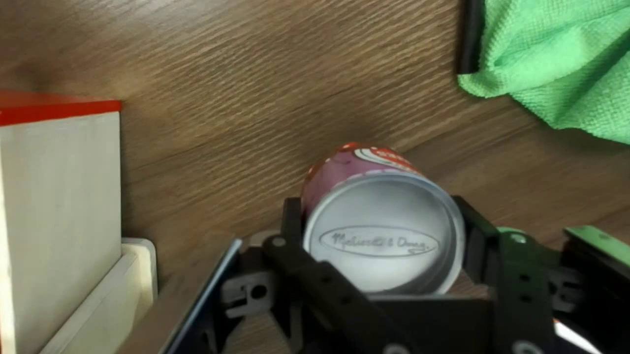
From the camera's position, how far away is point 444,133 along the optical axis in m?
0.222

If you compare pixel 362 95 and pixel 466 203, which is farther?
pixel 362 95

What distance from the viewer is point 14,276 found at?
139mm

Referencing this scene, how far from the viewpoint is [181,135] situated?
221 mm

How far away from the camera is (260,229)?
0.242 m

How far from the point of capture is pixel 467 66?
0.204 m

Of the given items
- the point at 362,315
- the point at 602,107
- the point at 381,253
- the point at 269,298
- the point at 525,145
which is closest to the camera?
the point at 362,315

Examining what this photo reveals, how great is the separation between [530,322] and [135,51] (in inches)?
8.67

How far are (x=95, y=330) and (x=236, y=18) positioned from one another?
0.179 metres

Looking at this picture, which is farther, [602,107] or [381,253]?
[602,107]

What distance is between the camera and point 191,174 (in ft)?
0.751

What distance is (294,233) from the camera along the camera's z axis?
12.8 centimetres

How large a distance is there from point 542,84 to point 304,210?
0.531 feet

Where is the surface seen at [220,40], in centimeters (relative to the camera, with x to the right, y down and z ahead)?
(-5.3, -7.7, 20.3)

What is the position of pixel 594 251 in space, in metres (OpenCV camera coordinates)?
(0.086, 0.023, 0.111)

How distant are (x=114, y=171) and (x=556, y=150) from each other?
0.271m

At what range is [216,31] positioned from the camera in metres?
0.202

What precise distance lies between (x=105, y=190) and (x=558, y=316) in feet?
0.719

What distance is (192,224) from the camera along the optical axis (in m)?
0.240

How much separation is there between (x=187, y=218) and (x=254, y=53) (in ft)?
0.377

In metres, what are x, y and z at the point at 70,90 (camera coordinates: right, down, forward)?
(-0.142, -0.051, 0.211)

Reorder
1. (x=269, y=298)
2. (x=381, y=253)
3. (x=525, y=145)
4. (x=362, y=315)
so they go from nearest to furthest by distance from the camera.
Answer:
(x=362, y=315)
(x=269, y=298)
(x=381, y=253)
(x=525, y=145)
